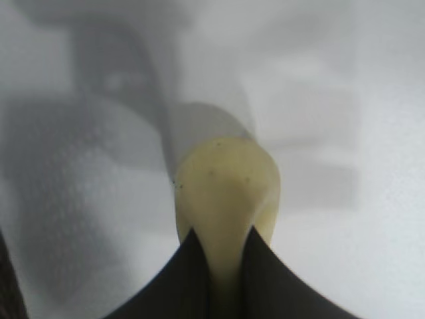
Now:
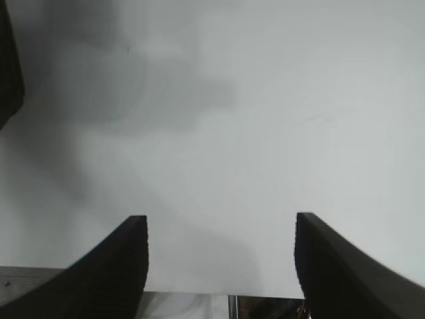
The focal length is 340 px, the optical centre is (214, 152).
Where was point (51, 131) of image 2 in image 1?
out of view
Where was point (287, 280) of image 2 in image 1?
out of view
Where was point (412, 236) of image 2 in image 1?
out of view
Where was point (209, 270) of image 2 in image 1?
out of view
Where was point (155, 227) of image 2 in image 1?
out of view
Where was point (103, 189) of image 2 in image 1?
out of view
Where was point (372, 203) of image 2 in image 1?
out of view
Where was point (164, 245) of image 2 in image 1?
out of view
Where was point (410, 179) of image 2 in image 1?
out of view
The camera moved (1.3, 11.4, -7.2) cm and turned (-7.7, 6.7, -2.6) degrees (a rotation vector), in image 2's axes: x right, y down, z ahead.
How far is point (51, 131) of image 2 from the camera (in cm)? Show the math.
Match in image 1: out of view, so can't triangulate
Estimated depth ~ 30.3 cm
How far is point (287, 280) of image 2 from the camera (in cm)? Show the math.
Match in image 1: out of view, so can't triangulate
Estimated depth ~ 32.9 cm
